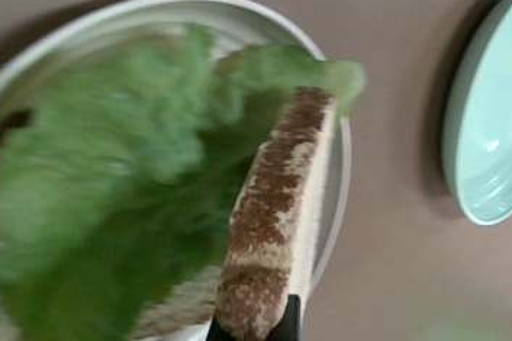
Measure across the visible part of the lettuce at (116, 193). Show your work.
Real size: about 12.2 cm
Edges: (13, 318), (233, 54)
Size in the image = sqrt((233 - 13)^2 + (318 - 54)^2) = 344 px
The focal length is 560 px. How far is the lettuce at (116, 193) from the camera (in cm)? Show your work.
Depth = focal length * real size / size in the image = 560 * 12.2 / 344 = 19.9 cm
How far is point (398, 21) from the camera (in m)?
0.331
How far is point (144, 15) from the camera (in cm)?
19.9
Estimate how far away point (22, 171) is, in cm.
18.0
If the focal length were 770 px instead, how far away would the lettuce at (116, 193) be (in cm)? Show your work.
Depth = focal length * real size / size in the image = 770 * 12.2 / 344 = 27.3 cm
